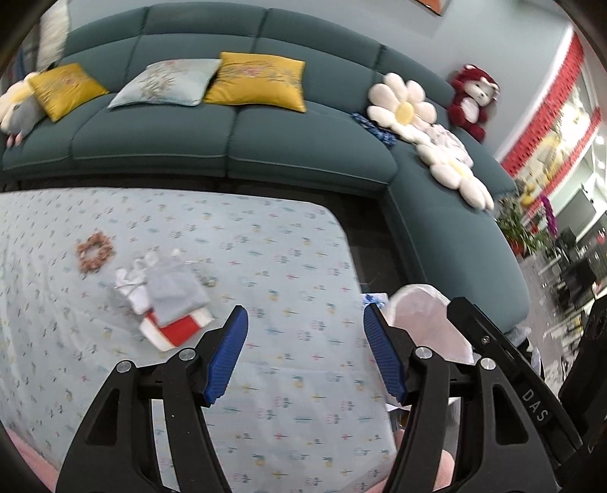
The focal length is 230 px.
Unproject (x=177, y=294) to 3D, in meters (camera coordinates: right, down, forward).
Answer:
(-0.164, 0.062, 0.265)

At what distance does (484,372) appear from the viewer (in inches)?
2.37

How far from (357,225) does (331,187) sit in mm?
336

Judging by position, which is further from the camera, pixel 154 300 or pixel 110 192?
pixel 110 192

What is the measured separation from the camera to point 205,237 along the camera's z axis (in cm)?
38.5

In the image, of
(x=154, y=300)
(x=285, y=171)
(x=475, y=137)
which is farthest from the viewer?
(x=475, y=137)

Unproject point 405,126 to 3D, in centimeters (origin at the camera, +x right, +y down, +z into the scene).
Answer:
(61.5, -73.4, 119.5)

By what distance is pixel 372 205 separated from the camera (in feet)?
4.354

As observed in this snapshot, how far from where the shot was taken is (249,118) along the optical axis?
78.2cm

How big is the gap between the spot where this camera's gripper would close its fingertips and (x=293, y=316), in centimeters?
23.4

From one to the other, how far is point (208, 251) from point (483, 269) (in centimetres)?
85.7

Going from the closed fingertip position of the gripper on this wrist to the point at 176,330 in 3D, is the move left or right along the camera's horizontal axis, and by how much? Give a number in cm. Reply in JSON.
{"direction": "left", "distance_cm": 16.4}

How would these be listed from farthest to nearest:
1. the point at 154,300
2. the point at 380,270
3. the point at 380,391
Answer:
1. the point at 380,270
2. the point at 380,391
3. the point at 154,300

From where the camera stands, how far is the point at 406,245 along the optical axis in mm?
819

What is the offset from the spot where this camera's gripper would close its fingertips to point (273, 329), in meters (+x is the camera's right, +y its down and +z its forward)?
(-0.045, 0.089, 0.199)

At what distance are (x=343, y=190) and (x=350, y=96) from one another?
627mm

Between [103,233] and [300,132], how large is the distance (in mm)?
729

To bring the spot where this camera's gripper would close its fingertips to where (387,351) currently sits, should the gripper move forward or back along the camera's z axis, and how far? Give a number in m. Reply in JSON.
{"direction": "back", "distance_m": 0.044}

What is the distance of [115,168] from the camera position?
64.0 cm

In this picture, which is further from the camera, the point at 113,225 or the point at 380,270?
the point at 380,270

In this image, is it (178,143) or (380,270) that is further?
(380,270)

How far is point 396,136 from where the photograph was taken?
1.132m

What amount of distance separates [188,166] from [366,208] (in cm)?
96.9

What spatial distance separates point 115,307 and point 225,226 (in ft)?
0.806

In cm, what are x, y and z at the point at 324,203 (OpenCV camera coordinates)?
(10.7, -23.0, 123.1)

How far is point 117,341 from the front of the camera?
0.769ft

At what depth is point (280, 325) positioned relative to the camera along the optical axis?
0.336 m
